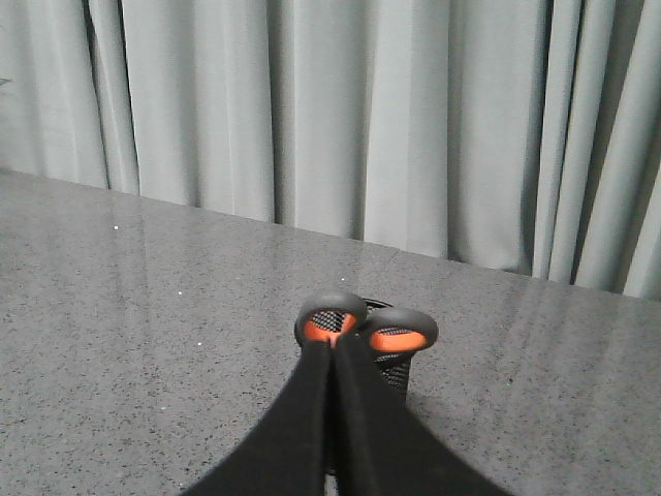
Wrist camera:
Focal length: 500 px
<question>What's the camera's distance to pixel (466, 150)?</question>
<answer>702 mm.</answer>
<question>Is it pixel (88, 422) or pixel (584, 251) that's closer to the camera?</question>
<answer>Pixel (88, 422).</answer>
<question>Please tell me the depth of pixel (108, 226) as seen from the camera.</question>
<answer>774 mm.</answer>
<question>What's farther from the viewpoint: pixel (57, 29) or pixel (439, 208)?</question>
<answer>Pixel (57, 29).</answer>
